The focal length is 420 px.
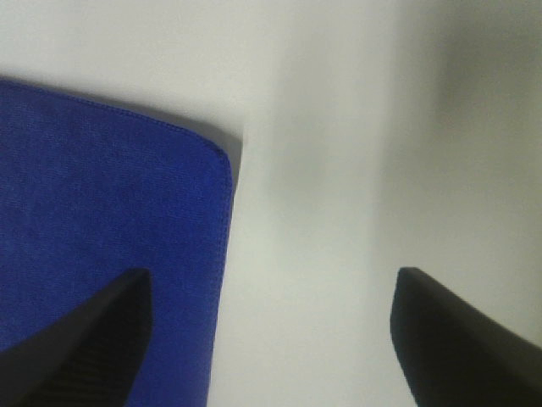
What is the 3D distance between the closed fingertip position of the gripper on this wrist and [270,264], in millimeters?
111

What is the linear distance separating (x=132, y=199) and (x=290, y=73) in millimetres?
107

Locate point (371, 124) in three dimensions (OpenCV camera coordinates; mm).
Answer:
(51, -33, 216)

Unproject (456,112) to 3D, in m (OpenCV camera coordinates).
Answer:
(0.092, -0.038, 0.212)

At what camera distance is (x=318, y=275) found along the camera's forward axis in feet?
0.752

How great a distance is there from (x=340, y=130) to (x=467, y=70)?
67 millimetres

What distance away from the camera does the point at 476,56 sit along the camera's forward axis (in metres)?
0.208

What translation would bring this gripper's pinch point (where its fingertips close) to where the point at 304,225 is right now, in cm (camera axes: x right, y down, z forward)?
(1.8, -1.1, 10.5)

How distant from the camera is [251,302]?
23.5 cm

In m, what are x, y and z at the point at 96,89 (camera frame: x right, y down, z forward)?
(-0.092, -0.052, 0.224)

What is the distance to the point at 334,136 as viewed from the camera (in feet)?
0.715

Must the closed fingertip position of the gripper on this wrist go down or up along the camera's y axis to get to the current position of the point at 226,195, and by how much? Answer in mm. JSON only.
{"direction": "up", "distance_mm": 28}

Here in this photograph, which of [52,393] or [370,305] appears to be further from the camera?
[370,305]

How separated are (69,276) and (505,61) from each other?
9.99 inches

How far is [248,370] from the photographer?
0.241 metres

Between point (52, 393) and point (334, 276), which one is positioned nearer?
point (52, 393)

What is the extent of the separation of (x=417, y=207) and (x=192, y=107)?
0.419 ft

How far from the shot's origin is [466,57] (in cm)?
20.8

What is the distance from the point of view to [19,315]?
24.6 cm

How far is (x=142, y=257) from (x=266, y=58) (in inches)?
4.96

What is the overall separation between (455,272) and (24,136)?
240mm

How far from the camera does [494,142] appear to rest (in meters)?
0.212

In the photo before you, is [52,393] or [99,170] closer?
[52,393]

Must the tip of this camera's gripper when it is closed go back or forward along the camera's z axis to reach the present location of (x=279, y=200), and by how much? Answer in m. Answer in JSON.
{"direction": "forward", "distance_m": 0.105}

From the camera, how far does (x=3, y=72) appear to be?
0.742ft
